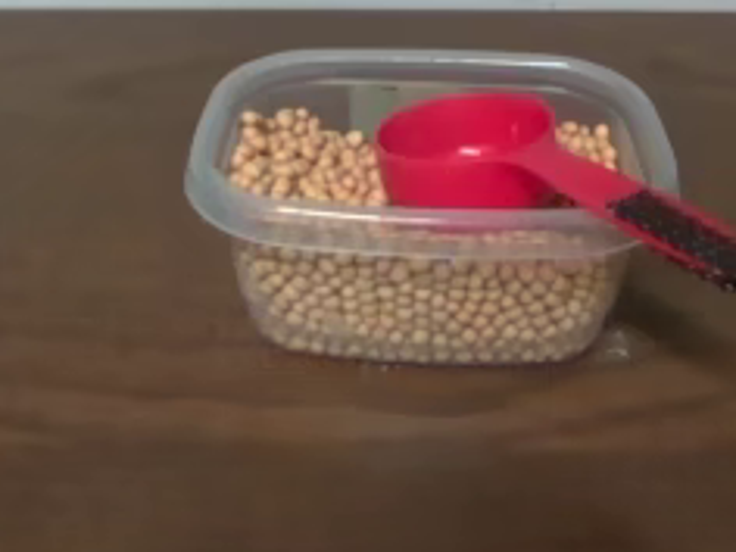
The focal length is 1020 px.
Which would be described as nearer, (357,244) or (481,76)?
(357,244)

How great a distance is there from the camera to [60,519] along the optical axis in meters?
0.307

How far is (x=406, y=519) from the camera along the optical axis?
0.307 m

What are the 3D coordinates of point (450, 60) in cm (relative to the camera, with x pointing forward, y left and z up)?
(38.6, -3.2, 8.3)

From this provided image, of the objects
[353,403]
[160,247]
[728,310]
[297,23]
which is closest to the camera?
[353,403]

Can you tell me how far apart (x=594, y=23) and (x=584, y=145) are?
25.7 centimetres

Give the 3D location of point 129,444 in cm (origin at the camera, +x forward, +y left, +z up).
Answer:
(33.0, 7.7, -5.3)

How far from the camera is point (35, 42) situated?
568mm

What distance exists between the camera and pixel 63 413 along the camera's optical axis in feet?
1.119

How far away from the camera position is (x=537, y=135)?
13.64 inches

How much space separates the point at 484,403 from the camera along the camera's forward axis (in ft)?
1.129

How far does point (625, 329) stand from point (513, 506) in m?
0.094

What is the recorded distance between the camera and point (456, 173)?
328mm

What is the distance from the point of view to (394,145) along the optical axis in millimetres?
357

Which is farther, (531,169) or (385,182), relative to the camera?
(385,182)

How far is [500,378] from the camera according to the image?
1.155 ft

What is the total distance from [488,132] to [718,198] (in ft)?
0.468

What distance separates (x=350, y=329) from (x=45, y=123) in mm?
236

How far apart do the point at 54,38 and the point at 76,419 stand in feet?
1.013

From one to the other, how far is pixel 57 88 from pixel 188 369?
0.233m

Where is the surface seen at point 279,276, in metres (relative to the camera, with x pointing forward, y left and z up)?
(0.329, 0.029, 0.001)

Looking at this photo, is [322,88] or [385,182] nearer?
[385,182]

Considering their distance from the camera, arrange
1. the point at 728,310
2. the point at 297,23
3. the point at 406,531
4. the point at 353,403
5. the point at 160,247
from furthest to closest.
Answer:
the point at 297,23, the point at 160,247, the point at 728,310, the point at 353,403, the point at 406,531
